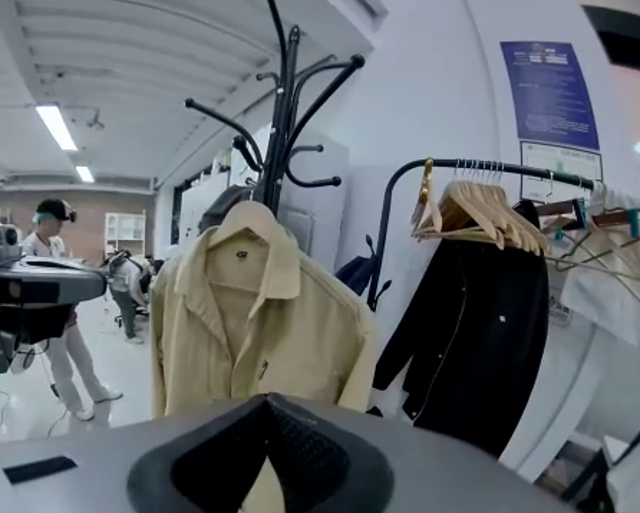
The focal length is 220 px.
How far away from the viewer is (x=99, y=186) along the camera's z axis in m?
3.13

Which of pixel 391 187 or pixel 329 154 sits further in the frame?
pixel 329 154

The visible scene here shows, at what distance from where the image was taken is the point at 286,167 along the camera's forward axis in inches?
16.33

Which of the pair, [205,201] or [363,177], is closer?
[363,177]

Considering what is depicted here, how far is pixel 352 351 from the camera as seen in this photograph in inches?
12.98

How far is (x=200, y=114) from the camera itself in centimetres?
203.9

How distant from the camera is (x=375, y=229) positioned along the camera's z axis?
94.9 centimetres

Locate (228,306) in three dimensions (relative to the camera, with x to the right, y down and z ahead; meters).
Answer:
(-0.167, 0.092, 0.368)

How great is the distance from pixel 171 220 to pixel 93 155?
2.06 metres

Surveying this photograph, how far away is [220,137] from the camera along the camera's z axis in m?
2.19

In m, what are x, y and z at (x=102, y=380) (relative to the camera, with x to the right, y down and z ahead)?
(-2.008, 1.136, 1.190)

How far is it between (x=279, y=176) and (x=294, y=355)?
322mm

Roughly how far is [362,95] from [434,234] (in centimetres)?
81.4

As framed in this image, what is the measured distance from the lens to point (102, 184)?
3170 millimetres

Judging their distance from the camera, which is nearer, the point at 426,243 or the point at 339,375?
the point at 339,375

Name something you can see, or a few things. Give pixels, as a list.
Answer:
- shirt (257,321)

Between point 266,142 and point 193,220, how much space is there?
2.975 ft

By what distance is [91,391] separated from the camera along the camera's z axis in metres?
0.89
